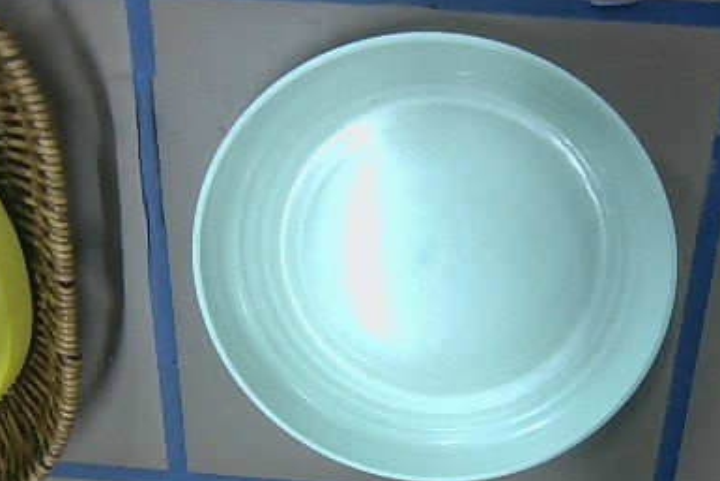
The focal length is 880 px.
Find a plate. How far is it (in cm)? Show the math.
Position in the image: (438, 246)
Edges: (193, 257), (674, 257)
Span in pixels = 674 - 193 = 481 px
Physical span: about 19.6 cm
Depth = focal length * physical span / span in pixels = 880 * 19.6 / 481 = 35.9 cm
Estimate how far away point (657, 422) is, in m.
0.408
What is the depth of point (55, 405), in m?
0.379
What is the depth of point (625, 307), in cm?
36.9
